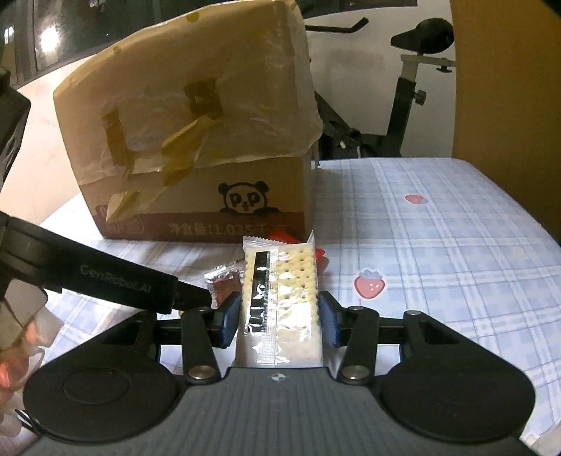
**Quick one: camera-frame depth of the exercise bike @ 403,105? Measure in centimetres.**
72.7 centimetres or so.

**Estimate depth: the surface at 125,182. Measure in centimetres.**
Close to 23.2 centimetres.

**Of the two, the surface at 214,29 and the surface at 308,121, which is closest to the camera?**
The surface at 214,29 is closer.

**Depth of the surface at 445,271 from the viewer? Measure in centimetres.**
It's about 18.2 centimetres away.

